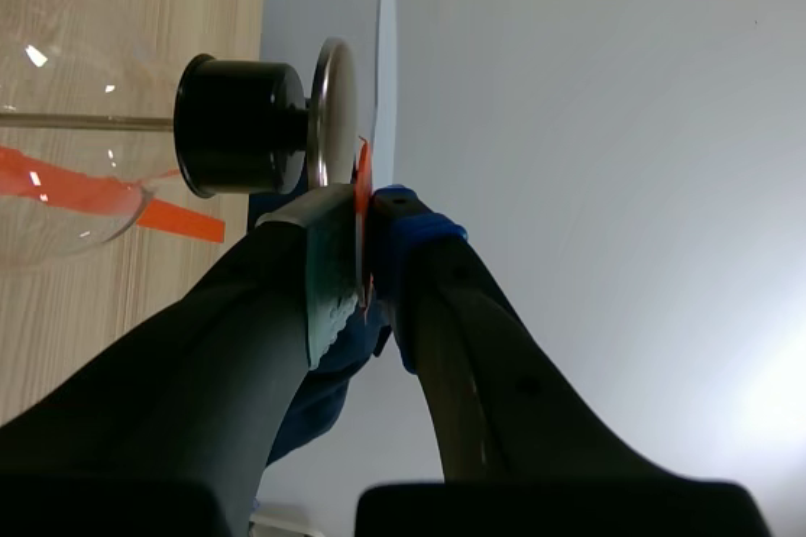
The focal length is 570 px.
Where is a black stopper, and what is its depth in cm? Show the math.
Position in the image: (239, 115)
Endpoints: (240, 61), (240, 191)
Apparent size = 191 - 61 = 130 px
Real size ≈ 3.4 cm
Depth = focal length × real size / apparent size = 570 × 3.4 / 130 = 14.9 cm
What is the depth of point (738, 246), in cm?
114.3
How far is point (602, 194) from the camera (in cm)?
108.8
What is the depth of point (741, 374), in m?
1.369
